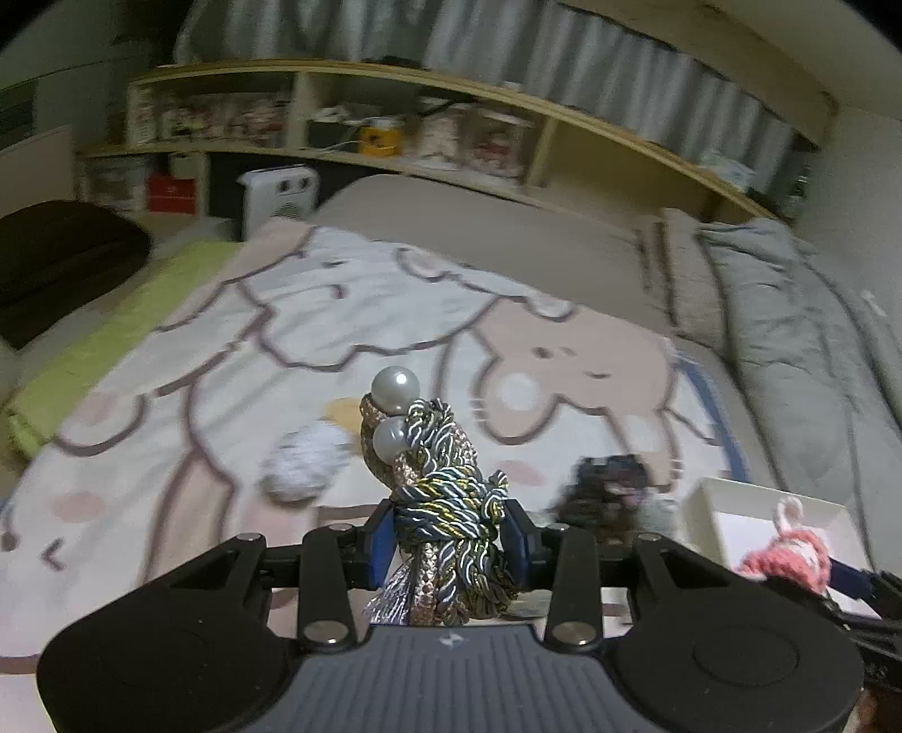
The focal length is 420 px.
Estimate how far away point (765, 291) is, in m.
0.661
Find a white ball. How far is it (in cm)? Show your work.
Pixel: (389, 444)
Opposite edges: (386, 419), (392, 463)
Span in pixels = sqrt((392 - 386)^2 + (463 - 419)^2) = 44 px
Actual span ≈ 1.6 cm
Depth = focal length * actual span / span in pixels = 420 * 1.6 / 44 = 15.3 cm
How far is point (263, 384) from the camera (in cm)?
37.4
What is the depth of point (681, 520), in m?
0.396
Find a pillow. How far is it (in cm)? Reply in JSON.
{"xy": [697, 304], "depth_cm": 77.0}
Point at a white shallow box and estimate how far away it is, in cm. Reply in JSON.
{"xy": [728, 517], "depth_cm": 40.5}
